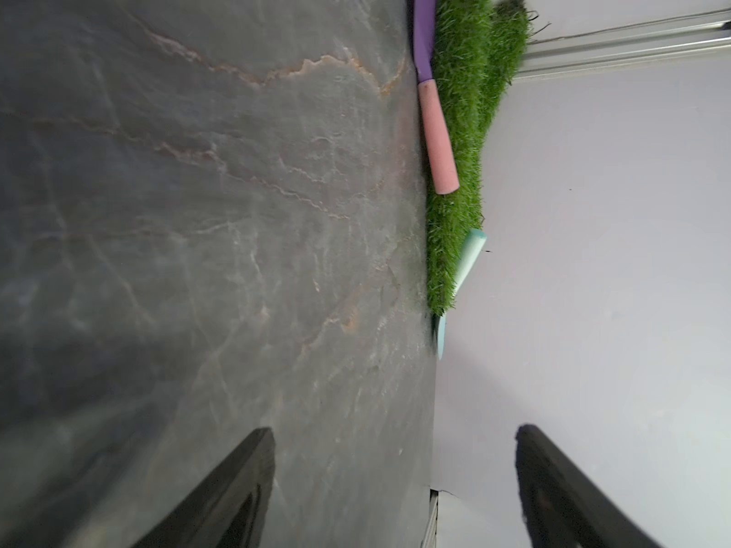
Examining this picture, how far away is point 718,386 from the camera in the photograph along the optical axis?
407 mm

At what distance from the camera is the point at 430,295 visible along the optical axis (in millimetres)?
396

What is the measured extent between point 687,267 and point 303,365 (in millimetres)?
555

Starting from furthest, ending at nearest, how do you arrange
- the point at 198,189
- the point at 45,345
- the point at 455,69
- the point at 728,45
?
the point at 728,45, the point at 455,69, the point at 198,189, the point at 45,345

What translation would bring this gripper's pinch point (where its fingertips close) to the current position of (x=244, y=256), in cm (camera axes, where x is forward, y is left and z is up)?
(2.4, 5.3, 5.6)

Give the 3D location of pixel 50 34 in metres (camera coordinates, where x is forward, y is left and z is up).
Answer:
(0.069, 0.065, 0.047)

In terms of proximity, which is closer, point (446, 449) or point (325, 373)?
point (325, 373)

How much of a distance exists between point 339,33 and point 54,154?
146 millimetres

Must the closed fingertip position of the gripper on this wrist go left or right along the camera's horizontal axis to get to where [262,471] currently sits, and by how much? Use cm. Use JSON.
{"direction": "left", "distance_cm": 3.6}

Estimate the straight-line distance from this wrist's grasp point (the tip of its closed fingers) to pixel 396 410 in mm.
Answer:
229

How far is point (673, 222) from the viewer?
40.6cm

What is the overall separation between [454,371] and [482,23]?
490 millimetres

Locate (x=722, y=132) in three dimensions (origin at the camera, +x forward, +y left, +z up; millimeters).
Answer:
(372, -480, 179)

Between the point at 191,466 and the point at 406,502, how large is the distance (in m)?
0.34

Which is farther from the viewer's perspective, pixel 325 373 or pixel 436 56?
pixel 436 56

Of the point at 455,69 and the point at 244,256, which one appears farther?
the point at 455,69

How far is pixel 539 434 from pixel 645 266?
1.667 feet

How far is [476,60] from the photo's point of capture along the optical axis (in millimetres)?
293

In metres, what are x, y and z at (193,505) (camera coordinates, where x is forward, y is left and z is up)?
(0.068, 0.036, -0.045)

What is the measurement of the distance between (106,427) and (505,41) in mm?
524

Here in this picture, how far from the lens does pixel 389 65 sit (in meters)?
0.23

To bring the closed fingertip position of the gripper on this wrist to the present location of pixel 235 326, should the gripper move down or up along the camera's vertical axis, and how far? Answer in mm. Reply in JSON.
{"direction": "up", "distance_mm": 31}

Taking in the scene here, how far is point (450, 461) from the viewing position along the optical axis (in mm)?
595

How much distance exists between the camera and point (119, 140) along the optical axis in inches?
3.19

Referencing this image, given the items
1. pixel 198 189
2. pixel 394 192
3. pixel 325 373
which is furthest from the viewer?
pixel 394 192

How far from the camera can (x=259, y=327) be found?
5.11 inches

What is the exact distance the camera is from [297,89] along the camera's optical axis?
0.457 feet
